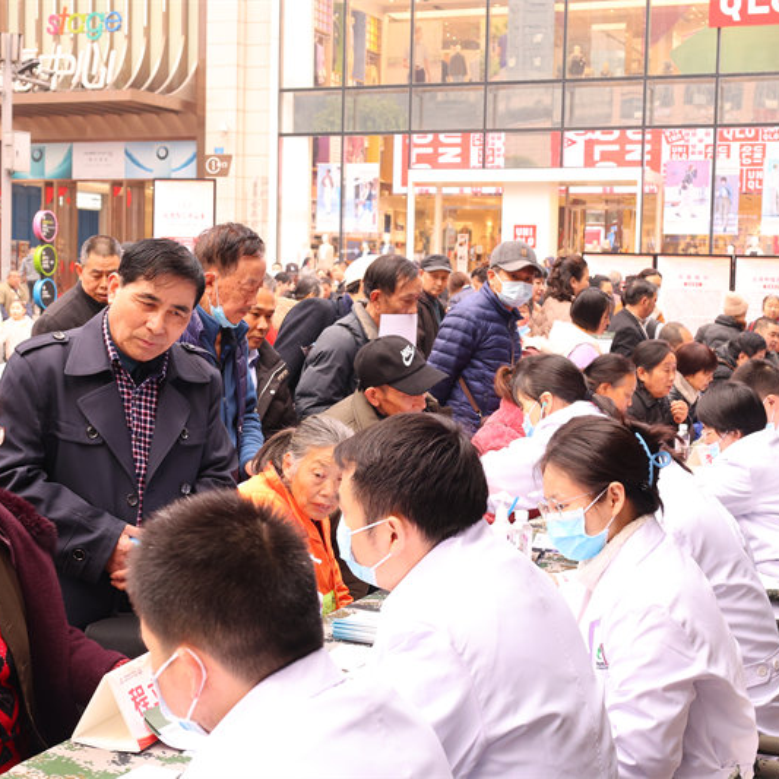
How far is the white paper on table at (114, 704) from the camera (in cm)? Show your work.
Opposite edges: (137, 657), (137, 753)
Actual size ≈ 22.3 cm
Size in pixels = 753 − 657 = 96 px
Focal length ≈ 1190 px
Distance from the camera = focal length × actual size / size in pixels = 1190 × 22.3 / 96 = 276.4 cm
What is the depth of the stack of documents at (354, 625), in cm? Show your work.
Opposite edges: (330, 625), (378, 625)
Actual size ≈ 14.5 cm
Size in pixels = 378 − 330 = 48 px
Distance from the camera = focal length × actual size / size in pixels = 1190 × 14.5 / 48 = 359.5 cm
